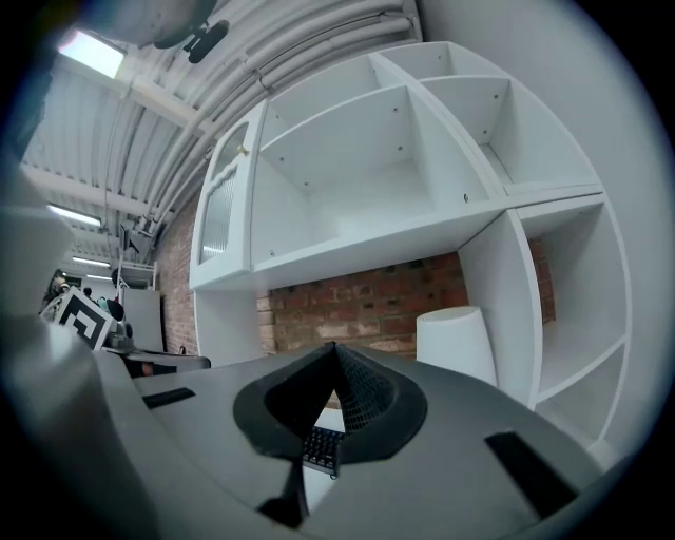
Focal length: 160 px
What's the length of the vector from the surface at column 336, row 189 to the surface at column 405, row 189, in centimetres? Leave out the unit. 22.0
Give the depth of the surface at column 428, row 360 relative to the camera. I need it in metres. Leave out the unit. 0.209
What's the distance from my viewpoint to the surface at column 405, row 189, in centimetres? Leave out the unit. 42.0
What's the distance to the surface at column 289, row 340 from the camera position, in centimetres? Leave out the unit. 58.0
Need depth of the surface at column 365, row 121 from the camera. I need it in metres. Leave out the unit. 0.298
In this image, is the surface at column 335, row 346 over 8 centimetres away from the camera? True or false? true
